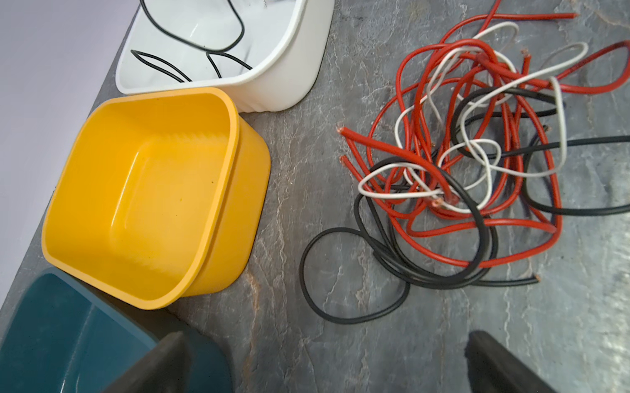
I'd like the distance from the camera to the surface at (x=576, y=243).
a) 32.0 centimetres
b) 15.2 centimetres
b
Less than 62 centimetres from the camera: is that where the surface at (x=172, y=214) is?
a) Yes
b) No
a
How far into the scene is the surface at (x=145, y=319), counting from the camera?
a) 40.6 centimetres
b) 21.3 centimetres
b
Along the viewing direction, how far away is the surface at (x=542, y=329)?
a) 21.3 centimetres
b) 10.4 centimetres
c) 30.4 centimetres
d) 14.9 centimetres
d
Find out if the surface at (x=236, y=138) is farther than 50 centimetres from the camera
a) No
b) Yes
a
